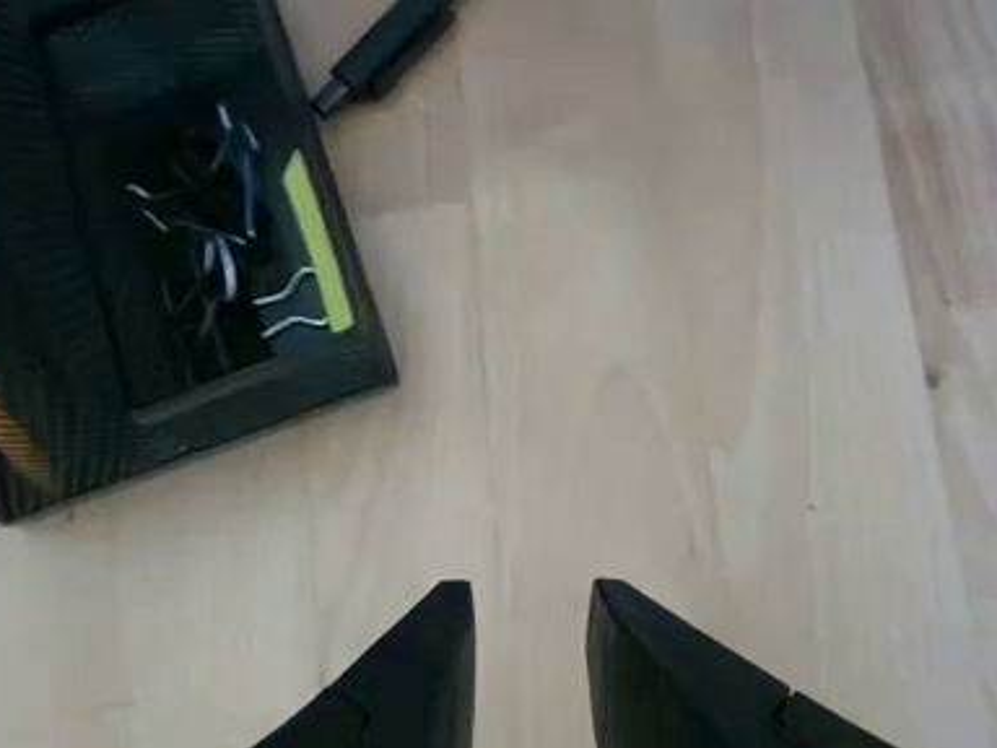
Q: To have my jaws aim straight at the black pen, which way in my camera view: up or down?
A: up
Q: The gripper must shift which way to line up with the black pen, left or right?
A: left
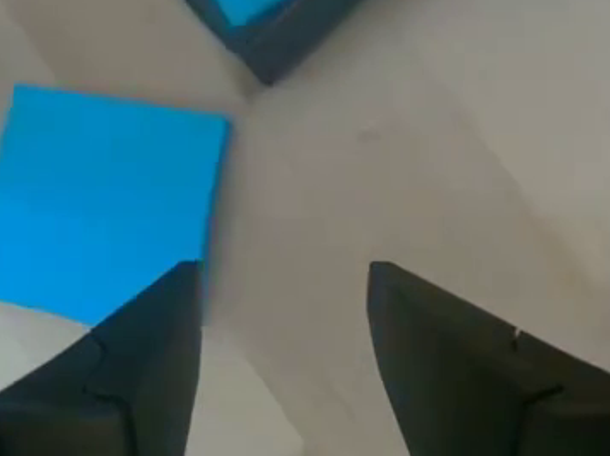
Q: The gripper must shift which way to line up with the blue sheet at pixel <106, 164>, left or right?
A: left
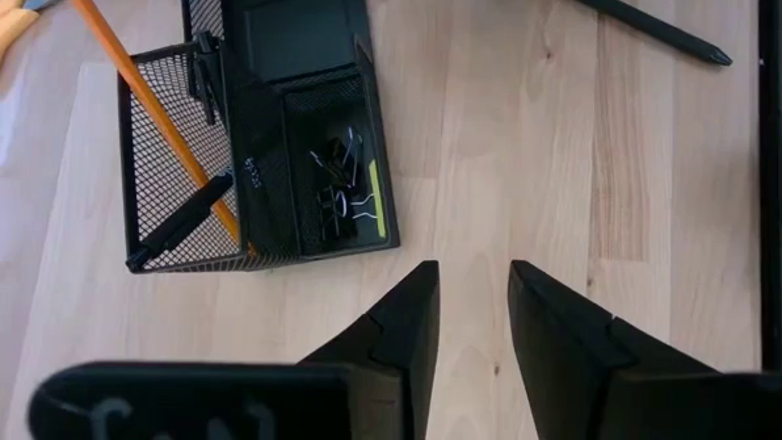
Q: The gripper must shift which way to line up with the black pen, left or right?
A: right
